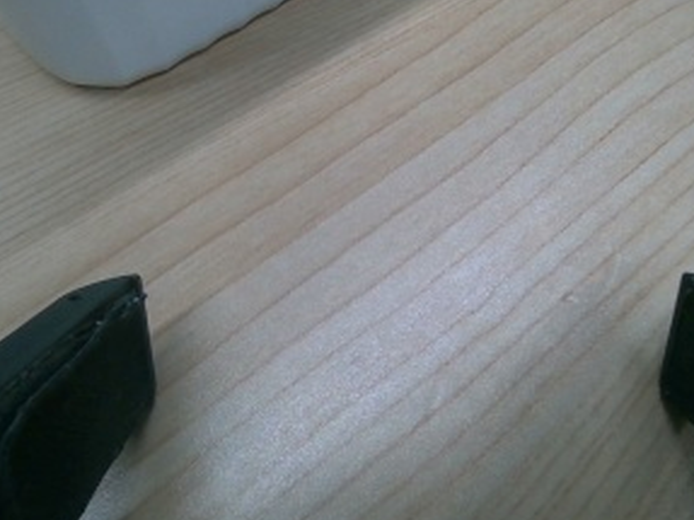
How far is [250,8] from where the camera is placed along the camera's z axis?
13.3cm

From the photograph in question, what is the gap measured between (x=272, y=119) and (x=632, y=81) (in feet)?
0.295

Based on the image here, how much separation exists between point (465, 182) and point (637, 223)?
0.038 metres

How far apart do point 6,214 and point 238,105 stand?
0.058m

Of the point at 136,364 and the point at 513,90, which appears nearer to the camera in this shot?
the point at 136,364

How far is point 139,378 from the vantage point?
3.18 inches

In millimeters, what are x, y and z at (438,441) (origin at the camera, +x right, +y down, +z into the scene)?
(17, 33, 96)

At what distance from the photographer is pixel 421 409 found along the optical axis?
0.321 feet

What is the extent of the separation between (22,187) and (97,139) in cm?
2.0

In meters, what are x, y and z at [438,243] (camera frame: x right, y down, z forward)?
(0.020, -0.004, 0.112)

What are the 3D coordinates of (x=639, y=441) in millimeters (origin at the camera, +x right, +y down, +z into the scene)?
(54, 33, 95)

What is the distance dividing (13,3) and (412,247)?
98 mm

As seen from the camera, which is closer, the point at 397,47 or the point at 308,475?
the point at 308,475

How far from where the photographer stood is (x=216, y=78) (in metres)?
0.133

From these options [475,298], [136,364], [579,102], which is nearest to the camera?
[136,364]

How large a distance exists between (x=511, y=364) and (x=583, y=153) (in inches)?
2.13

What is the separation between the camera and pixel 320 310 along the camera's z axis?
0.106 m

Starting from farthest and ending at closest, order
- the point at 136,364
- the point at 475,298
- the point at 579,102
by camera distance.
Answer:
the point at 579,102
the point at 475,298
the point at 136,364

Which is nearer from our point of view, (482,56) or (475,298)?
(475,298)

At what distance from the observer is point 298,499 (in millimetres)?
92

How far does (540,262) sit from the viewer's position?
11.0cm

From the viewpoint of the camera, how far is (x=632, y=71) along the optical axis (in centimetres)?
13.1

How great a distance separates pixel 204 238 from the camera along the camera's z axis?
0.113 metres
